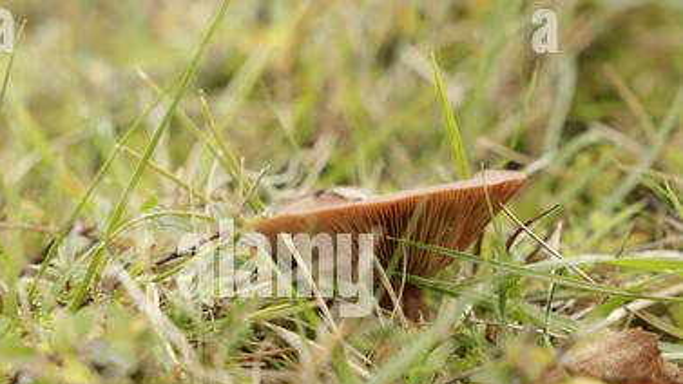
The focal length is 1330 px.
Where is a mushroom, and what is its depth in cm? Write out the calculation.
Position in the image: (403, 221)
Edge pixels: (261, 232), (519, 189)
Size in the image = √((519 − 261)² + (232 − 189)²) = 262 px
True size ≈ 6.7 cm
Depth = focal length × true size / size in the image = 1330 × 6.7 / 262 = 34.0 cm
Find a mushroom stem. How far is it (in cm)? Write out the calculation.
Position in the image: (410, 303)
Edge pixels: (383, 296), (426, 308)
Size in the image = √((426 − 383)² + (308 − 296)²) = 45 px
True size ≈ 1.3 cm
Depth = focal length × true size / size in the image = 1330 × 1.3 / 45 = 38.4 cm
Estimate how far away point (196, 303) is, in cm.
34.4
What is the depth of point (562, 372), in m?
0.322
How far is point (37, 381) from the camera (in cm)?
31.5
